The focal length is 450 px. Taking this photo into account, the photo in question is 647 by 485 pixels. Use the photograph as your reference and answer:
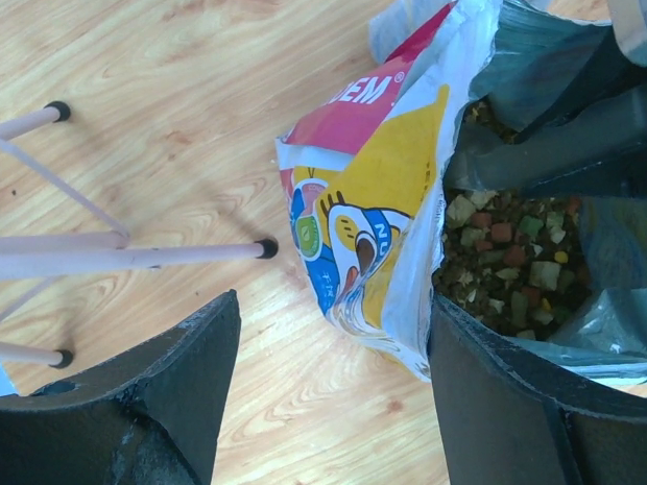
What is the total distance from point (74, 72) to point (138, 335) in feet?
0.908

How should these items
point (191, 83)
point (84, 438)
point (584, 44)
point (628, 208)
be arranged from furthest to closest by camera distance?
point (191, 83)
point (628, 208)
point (584, 44)
point (84, 438)

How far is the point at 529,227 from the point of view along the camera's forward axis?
32.8cm

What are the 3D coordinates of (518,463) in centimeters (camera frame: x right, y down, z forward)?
(3.3, 3.7, 7.4)

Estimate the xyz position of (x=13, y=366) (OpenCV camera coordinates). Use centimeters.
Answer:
(-33.3, 13.3, 48.7)

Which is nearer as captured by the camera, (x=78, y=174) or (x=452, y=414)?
(x=452, y=414)

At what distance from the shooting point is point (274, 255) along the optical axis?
459 millimetres

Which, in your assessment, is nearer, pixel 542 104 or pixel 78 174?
pixel 542 104

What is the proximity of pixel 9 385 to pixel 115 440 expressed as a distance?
0.537m

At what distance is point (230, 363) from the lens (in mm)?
134

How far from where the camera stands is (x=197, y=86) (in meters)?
0.457

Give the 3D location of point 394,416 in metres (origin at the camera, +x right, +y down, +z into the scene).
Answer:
(0.074, 0.181, 0.463)

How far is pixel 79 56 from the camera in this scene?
0.463 metres

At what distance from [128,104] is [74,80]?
0.061 meters

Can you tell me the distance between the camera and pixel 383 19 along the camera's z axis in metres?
0.424

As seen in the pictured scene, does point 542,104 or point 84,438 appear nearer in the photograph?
point 84,438

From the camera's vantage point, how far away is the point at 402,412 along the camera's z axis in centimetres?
46.2

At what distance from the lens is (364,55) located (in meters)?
0.446

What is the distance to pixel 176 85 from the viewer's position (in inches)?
18.06

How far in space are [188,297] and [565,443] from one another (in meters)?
0.446

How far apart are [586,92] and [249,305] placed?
0.362 metres

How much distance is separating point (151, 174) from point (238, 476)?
12.98 inches

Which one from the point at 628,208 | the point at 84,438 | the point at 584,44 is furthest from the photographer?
the point at 628,208
